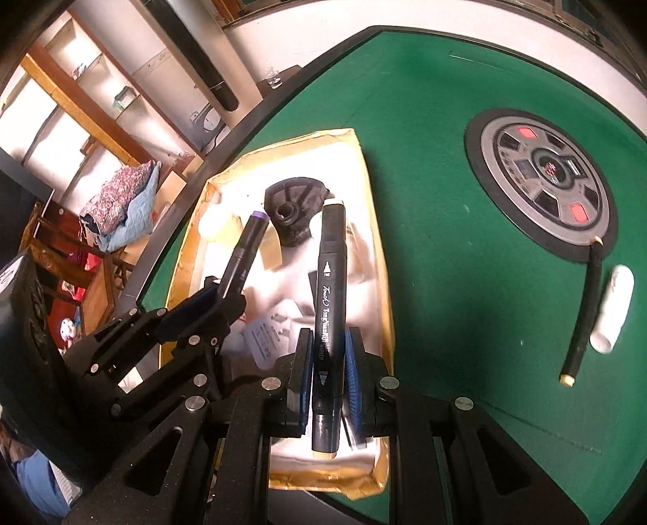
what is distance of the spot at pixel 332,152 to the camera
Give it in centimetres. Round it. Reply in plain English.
Measured from the camera, the spot at pixel 332,152 is 21 centimetres away.

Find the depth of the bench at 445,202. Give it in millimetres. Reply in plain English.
Measured from the camera, the bench at 445,202 is 186 millimetres away.

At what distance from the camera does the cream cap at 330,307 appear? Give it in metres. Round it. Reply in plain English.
Seen from the camera, the cream cap at 330,307 lies at a depth of 0.12 metres.

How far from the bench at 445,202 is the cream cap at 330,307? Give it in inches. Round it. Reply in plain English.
Measured point to point, the cream cap at 330,307 and the bench at 445,202 are 6 inches apart.

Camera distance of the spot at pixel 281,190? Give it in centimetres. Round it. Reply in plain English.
The range from the camera to the spot at pixel 281,190 is 20 centimetres.

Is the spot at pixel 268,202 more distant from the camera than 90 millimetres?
yes

